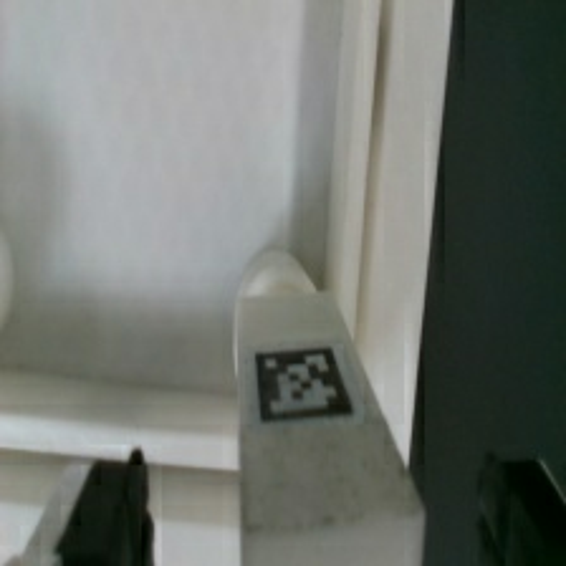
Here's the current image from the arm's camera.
Prompt: Depth reading at the spot at (x=334, y=541)? In centimeters, please. Just the number.
Response: 6.4

Prompt: What's the camera depth reading for the spot at (x=243, y=428)? In centimeters, please. Just the number.
Response: 7.8

Prompt: The spot at (x=344, y=524) — depth? In centimeters, please. Just the number.
Response: 6.4

Prompt: What's the depth to the spot at (x=314, y=180)? In centimeters, please. Just the number.
Response: 15.6

Prompt: I want to know how far the spot at (x=216, y=334) is from the camera. In centimeters, please. Just the number.
Response: 15.6

Prompt: Find the depth of the spot at (x=327, y=216). In centimeters, please. Just the number.
Response: 15.8

